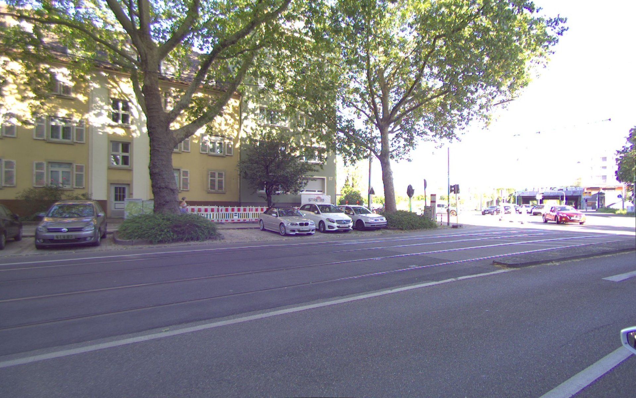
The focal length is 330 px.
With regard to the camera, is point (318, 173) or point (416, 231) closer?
point (416, 231)

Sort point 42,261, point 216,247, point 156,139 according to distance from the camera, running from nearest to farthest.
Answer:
point 42,261, point 216,247, point 156,139

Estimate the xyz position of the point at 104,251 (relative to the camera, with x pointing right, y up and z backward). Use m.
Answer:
(-6.25, -1.40, -9.45)

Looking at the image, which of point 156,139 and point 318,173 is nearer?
point 156,139

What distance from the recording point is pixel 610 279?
20.9 ft

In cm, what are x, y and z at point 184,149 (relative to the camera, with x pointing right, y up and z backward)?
(-1071, 392, -2563)

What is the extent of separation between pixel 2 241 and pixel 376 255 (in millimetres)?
13351

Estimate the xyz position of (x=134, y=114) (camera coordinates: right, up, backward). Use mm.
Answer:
(-13460, 6031, -23628)

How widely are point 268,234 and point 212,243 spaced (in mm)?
4431

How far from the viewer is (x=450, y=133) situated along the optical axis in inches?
1042

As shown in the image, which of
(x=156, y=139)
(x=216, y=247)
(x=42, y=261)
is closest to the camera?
(x=42, y=261)

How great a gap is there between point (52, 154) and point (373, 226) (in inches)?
837

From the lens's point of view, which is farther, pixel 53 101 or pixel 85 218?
pixel 53 101

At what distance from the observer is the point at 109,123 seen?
22844 millimetres

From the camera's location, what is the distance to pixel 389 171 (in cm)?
2269

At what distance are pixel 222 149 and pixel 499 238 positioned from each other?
71.2 ft

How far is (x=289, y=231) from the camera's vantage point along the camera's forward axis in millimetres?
15966

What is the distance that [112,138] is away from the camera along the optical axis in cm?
2302

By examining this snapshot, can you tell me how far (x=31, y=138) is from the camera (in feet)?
67.9

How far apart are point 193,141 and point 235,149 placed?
3.43m

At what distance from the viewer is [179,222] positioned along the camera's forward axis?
1322cm

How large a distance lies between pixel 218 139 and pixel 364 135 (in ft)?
42.7

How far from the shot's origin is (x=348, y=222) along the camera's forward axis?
17831mm
